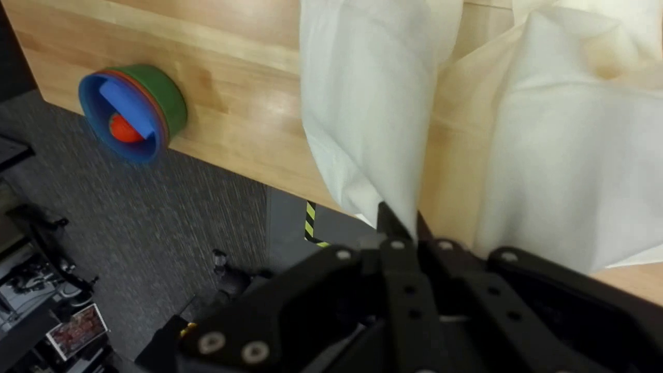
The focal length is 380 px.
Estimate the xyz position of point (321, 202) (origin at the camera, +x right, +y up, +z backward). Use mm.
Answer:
(-14, -22, -509)

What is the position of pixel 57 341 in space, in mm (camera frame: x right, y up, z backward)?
(-3113, -1760, -4312)

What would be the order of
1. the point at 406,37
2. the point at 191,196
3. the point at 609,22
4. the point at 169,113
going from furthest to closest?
the point at 191,196, the point at 169,113, the point at 609,22, the point at 406,37

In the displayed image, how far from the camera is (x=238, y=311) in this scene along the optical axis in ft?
0.303

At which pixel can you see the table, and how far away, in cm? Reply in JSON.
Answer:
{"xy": [243, 98], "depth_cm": 45.8}

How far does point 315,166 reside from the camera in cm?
47.7

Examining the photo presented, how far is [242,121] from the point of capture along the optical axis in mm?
480

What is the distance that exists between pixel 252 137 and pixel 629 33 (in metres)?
0.383

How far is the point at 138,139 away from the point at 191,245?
2422 mm

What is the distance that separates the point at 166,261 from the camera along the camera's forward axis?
10.138 ft

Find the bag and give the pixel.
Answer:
(367, 93)

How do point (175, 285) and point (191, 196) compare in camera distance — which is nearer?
point (191, 196)

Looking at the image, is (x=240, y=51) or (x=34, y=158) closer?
(x=240, y=51)

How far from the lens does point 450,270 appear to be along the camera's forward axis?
11.1 centimetres

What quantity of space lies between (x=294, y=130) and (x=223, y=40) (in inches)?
4.97

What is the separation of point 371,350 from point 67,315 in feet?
17.653

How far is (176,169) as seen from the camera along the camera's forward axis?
2.292 metres

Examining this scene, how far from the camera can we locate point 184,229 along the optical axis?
8.721 feet

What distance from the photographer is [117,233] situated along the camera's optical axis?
3190mm
